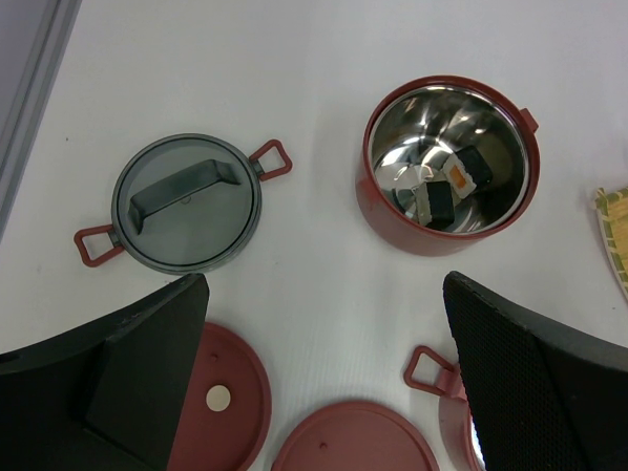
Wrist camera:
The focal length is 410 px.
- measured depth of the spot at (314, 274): 39.6 centimetres
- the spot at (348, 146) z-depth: 43.1 centimetres
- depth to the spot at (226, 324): 38.2 centimetres
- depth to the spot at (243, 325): 38.2 centimetres
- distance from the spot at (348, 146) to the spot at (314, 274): 14.0 centimetres
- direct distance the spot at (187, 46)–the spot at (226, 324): 31.2 centimetres
